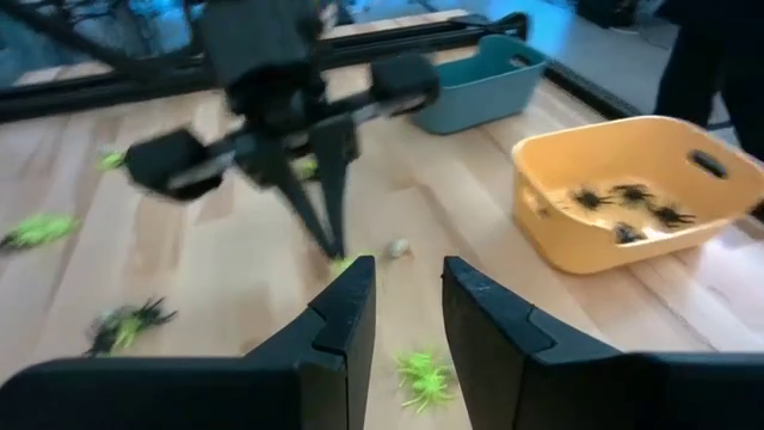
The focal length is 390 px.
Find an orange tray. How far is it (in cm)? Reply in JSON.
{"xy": [648, 154], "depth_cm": 32.7}
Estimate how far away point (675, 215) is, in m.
0.306
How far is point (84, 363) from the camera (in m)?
0.035
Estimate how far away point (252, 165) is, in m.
0.220
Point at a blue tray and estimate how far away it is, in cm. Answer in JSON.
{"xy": [490, 81], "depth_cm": 38.5}
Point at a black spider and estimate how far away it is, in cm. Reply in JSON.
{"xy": [633, 192], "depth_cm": 32.8}
